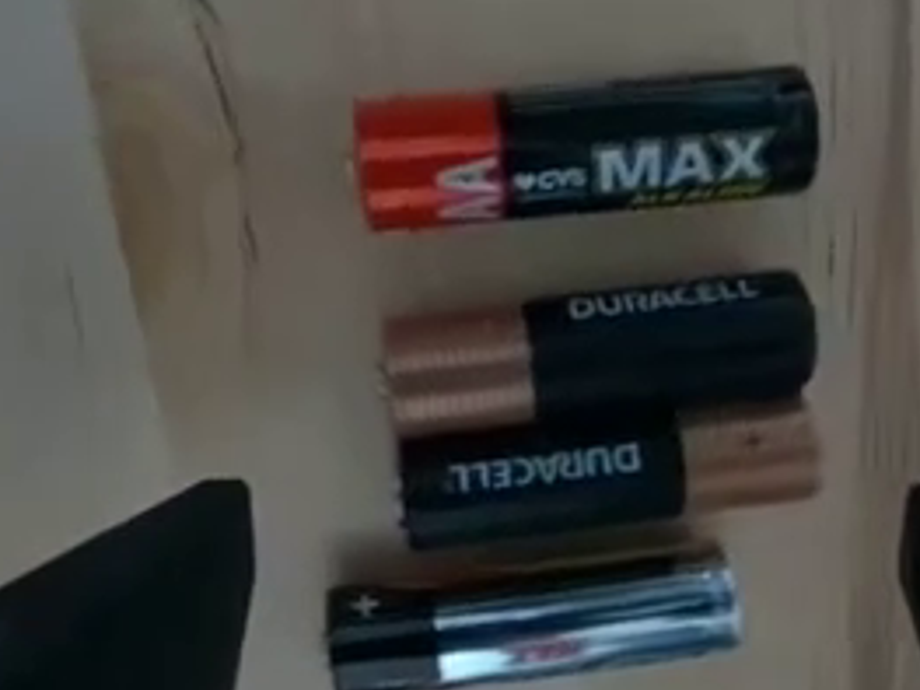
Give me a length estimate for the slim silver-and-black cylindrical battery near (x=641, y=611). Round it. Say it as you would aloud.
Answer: Five centimetres
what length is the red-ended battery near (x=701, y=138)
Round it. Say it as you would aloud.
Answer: Five centimetres
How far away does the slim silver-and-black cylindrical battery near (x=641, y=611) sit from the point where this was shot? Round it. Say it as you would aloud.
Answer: Fourteen centimetres
